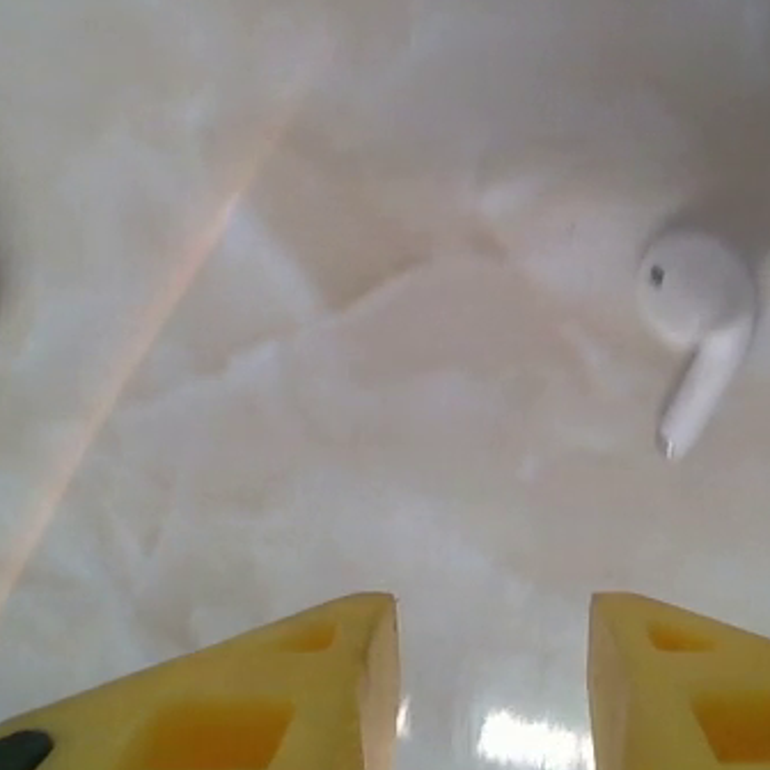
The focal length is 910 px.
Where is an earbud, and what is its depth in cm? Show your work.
Pixel: (700, 292)
Endpoints: (697, 230), (697, 438)
Apparent size = 438 - 230 = 208 px
Actual size ≈ 3.2 cm
Distance = focal length * actual size / apparent size = 910 * 3.2 / 208 = 14.0 cm
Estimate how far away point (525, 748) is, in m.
0.156
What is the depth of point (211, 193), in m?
0.153
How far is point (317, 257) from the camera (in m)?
0.150
